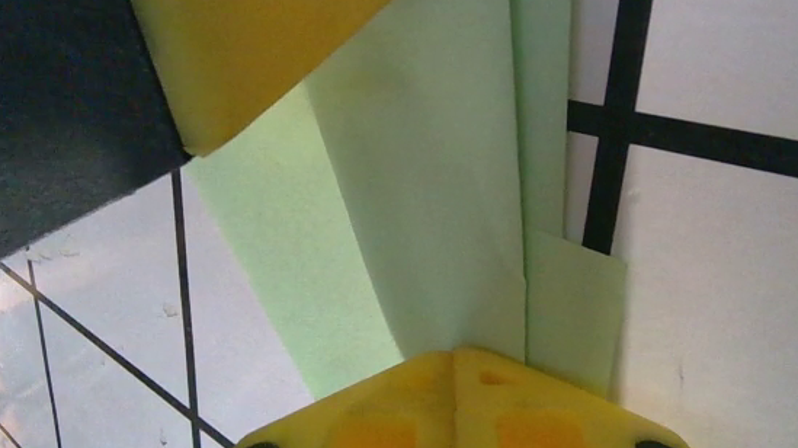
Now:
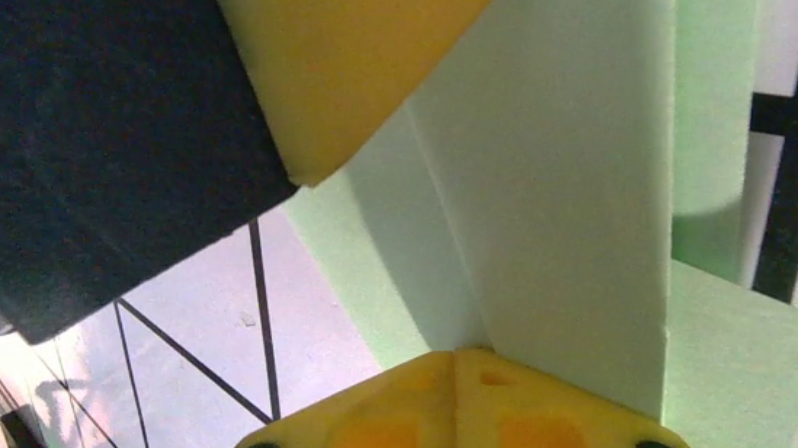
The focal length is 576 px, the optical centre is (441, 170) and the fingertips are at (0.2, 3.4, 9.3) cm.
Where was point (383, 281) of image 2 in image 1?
[289, 267]
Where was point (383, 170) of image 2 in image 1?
[286, 162]
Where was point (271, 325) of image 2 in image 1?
[191, 313]
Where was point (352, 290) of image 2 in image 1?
[262, 275]
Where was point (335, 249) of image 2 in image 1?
[248, 237]
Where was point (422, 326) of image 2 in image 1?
[323, 308]
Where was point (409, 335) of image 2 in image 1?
[310, 316]
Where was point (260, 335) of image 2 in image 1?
[181, 325]
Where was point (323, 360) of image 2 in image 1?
[238, 347]
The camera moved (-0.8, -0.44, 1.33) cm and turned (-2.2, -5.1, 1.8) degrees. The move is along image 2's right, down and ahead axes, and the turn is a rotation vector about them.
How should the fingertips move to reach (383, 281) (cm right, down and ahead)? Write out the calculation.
In image 1: (289, 267)
Lens distortion: small
Without the rotation = (289, 267) rotated by (2.2, 5.1, -1.8) degrees = (346, 247)
Shift in x = 346 - 383 = -37 px
Pixels from centre = 346 - 441 = -95 px
Depth = (focal length × move right - pixels from centre × move ahead) / shift = (576 × (-0.8) - (-95) × 1.33) / (-37) = (-460.8 - (-126.35)) / (-37) = -334.45 / (-37) = 9.0 cm
Right of the camera = (x - centre x) × depth / focal length = (383 - 441) × 9.0 / 576 = -0.9 cm
Down from the camera = (y - centre y) × depth / focal length = (281 - 170) × 9.0 / 576 = 1.7 cm
Offset = (right, down, depth) - fingertips = (-0.9, 1.7, 9.0) - (0.2, 3.4, 9.3) = (-1.1, -1.7, -0.3) cm
Between the fingers? maybe
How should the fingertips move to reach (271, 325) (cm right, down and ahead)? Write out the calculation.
In image 1: (191, 313)
Lens distortion: small
Without the rotation = (191, 313) rotated by (2.2, 5.1, -1.8) degrees = (256, 292)
Shift in y = 292 - 325 = -33 px
Pixels from centre = 292 - 170 = 122 px
Depth = (focal length × move down - pixels from centre × move ahead) / shift = (576 × (-0.44) - 122 × 1.33) / (-33) = (-253.44 - 162.26) / (-33) = -415.7 / (-33) = 12.6 cm
Right of the camera = (x - centre x) × depth / focal length = (271 - 441) × 12.6 / 576 = -3.7 cm
Down from the camera = (y - centre y) × depth / focal length = (325 - 170) × 12.6 / 576 = 3.4 cm
Offset = (right, down, depth) - fingertips = (-3.7, 3.4, 12.6) - (0.2, 3.4, 9.3) = (-3.9, 0.0, 3.3) cm
Between the fingers? no
